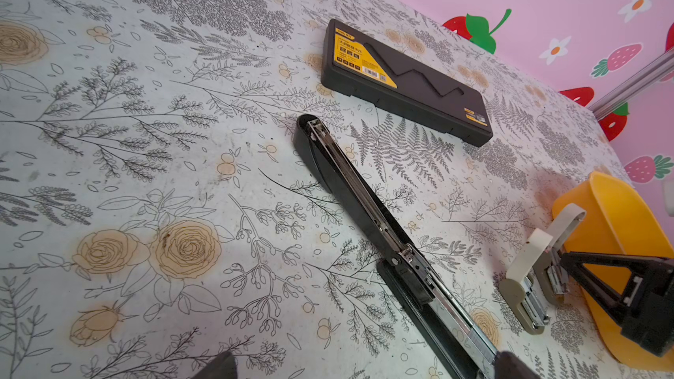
(1) Which side of the frame, left or right, holds the long black stapler?
Solution: right
(2) Would a rightward sideways sweep of the gripper, in the camera's view, be the direction that could clip the long black stapler?
Solution: yes
